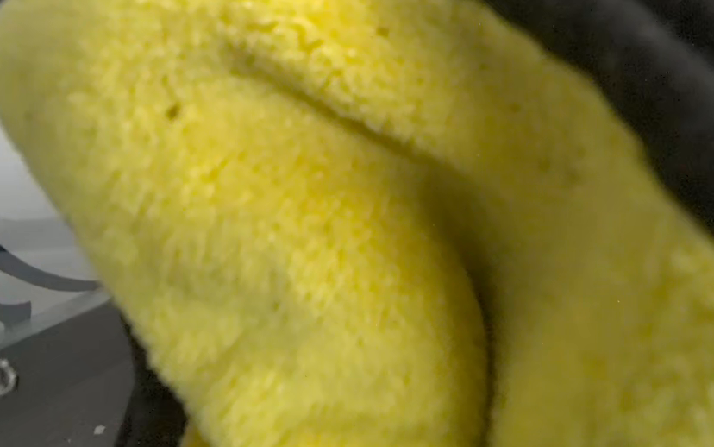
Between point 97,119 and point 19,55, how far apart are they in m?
0.010

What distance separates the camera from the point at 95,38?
0.058 m

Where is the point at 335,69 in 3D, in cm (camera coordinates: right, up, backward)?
(-0.2, 1.5, -5.9)

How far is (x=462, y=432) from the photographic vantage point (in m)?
0.072

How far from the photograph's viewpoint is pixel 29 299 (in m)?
0.535

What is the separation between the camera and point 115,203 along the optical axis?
6.6 centimetres

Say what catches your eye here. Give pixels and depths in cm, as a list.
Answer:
- cloth [353,217]: 6.5 cm

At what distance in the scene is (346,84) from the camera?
0.195 feet

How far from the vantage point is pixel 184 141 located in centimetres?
6.2

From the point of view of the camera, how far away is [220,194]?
0.209 feet

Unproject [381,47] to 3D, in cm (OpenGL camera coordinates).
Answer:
(0.3, 1.7, -5.8)

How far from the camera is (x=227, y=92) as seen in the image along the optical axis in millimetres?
61
